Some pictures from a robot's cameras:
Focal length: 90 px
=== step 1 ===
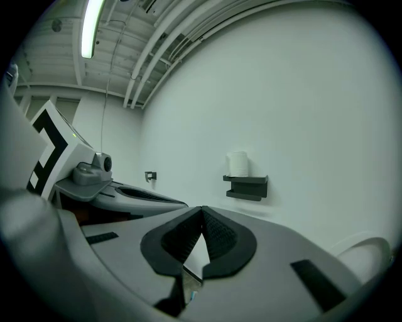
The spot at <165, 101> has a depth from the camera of 114 centimetres.
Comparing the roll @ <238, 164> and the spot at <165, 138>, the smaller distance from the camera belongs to the roll @ <238, 164>.
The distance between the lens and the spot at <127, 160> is 173 centimetres.
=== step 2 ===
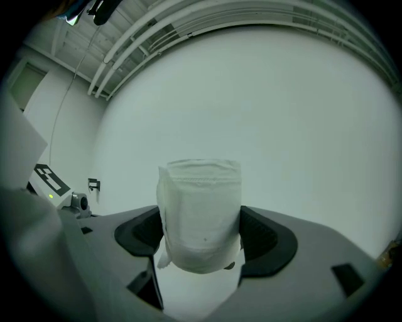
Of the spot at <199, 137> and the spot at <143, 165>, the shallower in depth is the spot at <199, 137>.
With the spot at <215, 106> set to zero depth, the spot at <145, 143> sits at 10 centimetres.
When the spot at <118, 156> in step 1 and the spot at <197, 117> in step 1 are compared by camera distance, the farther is the spot at <118, 156> in step 1.
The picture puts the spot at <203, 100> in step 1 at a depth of 65 centimetres.
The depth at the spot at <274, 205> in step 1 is 32 centimetres.
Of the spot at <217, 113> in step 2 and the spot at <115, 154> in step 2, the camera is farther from the spot at <115, 154> in step 2.
